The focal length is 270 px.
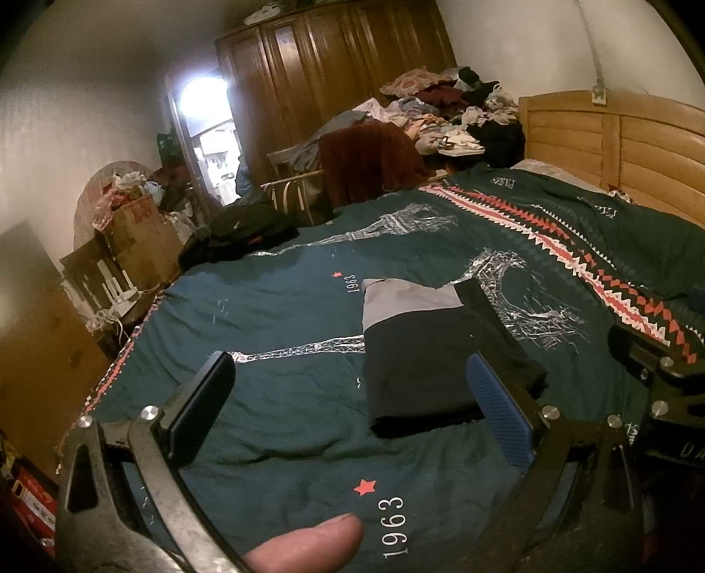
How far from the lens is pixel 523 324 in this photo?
0.429 meters

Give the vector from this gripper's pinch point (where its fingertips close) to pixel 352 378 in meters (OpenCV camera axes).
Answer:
(0.006, 0.130, 0.311)

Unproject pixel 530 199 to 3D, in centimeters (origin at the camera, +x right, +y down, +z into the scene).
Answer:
(66.0, -30.0, 79.5)

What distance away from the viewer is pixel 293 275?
2.710ft

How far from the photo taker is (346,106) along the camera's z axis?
1809 millimetres

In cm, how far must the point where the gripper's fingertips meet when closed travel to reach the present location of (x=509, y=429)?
8.3

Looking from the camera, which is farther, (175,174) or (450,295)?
(175,174)

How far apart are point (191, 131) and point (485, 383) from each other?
3172mm

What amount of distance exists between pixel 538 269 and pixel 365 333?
0.439 meters

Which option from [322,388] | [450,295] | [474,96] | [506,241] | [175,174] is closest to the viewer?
[322,388]

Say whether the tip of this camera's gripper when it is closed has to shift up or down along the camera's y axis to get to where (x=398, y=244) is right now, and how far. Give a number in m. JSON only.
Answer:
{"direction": "up", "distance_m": 0.150}

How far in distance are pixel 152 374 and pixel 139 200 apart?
1535 millimetres

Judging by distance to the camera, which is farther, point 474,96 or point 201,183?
point 201,183

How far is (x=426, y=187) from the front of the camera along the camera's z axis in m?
1.375

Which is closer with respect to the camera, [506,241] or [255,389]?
[255,389]

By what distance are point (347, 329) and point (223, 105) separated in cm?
273.5

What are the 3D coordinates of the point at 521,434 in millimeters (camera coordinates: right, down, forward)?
(53, 48, 62)

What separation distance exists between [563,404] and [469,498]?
0.626ft

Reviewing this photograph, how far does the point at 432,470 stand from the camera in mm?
265

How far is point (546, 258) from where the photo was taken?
55.2cm

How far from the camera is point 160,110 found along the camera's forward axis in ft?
6.230

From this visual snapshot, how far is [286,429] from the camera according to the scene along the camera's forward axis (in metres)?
0.363

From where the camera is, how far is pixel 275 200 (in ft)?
4.013

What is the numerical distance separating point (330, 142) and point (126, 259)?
1.514 m

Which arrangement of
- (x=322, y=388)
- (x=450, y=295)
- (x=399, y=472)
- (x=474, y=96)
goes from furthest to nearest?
(x=474, y=96) → (x=450, y=295) → (x=322, y=388) → (x=399, y=472)

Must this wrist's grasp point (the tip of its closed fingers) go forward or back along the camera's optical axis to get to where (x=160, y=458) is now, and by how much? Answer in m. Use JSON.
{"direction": "back", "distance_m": 0.082}

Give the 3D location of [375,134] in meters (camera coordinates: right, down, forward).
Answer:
(0.157, -0.871, 1.441)
